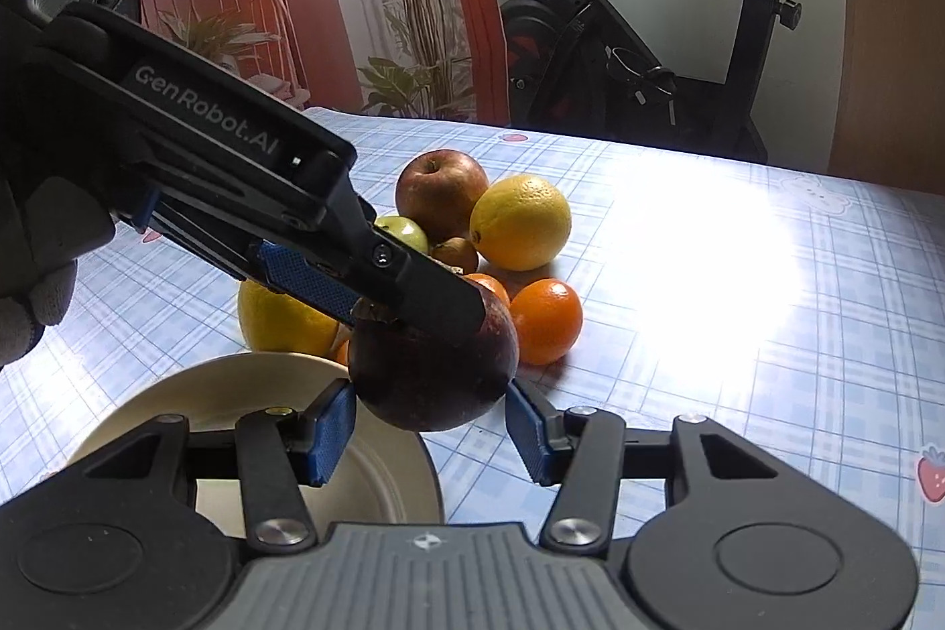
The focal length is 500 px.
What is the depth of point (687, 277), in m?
0.267
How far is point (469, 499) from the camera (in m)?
0.188
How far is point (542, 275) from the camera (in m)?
0.297
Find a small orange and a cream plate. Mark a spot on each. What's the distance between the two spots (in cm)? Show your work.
Small orange: at (547, 320), depth: about 22.6 cm
Cream plate: at (176, 399), depth: about 23.5 cm
Offset across the image: about 19.4 cm
Depth offset = 23.5 - 22.6 = 0.9 cm
Straight-line distance = sqrt(offset across the image^2 + depth offset^2) = sqrt(19.4^2 + 0.9^2) = 19.4 cm
